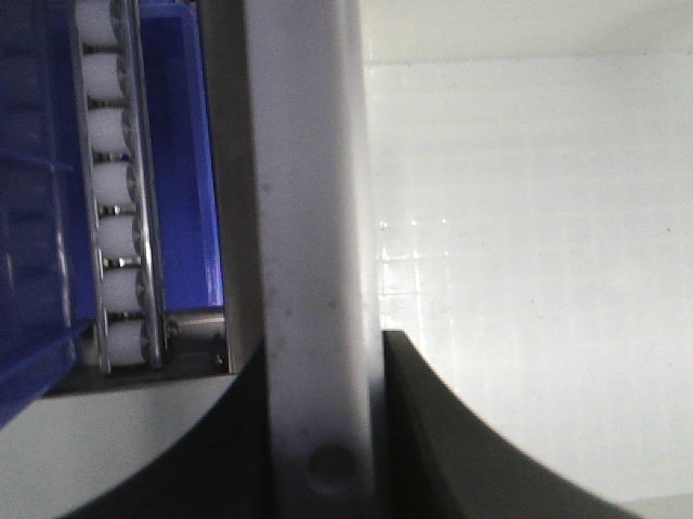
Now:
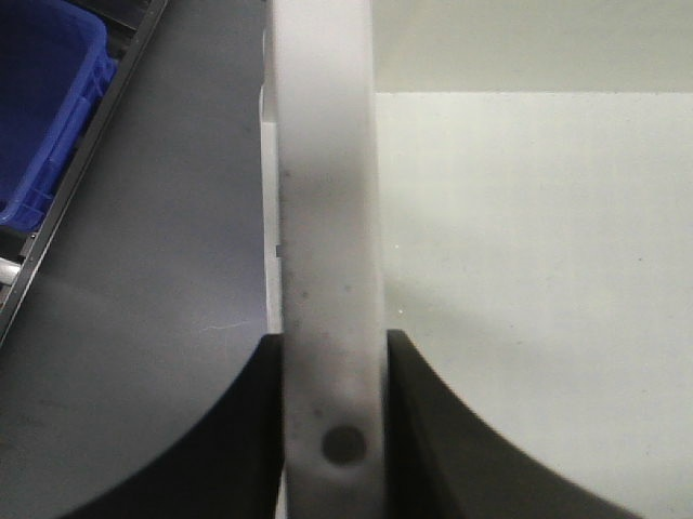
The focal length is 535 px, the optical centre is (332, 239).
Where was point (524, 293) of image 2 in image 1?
[541, 261]
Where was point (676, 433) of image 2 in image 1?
out of view
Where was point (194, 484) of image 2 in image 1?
on the gripper
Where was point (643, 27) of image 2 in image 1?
out of view
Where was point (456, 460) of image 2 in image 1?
on the gripper
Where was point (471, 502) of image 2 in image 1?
on the gripper
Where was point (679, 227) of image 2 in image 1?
out of view
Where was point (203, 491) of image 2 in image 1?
on the gripper
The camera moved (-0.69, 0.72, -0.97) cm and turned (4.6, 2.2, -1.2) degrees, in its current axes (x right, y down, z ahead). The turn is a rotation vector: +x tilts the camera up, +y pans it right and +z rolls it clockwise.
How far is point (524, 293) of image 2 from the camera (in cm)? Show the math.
In image 1: (541, 261)
Lens distortion: small
With the camera's turn undone = (541, 261) rotated by (-4.6, -2.2, 1.2) degrees = (518, 308)
Shift in y = 308 - 293 = 15 px
Pixels from centre = 308 - 239 = 69 px
Depth = (focal length * move down - pixels from centre * move ahead) / shift = (535 * 0.72 - 69 * (-0.97)) / 15 = (385.2 - (-66.93)) / 15 = 452.13 / 15 = 30.1 cm
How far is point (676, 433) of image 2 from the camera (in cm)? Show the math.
In image 1: out of view, so can't triangulate
Estimated depth: about 39.5 cm
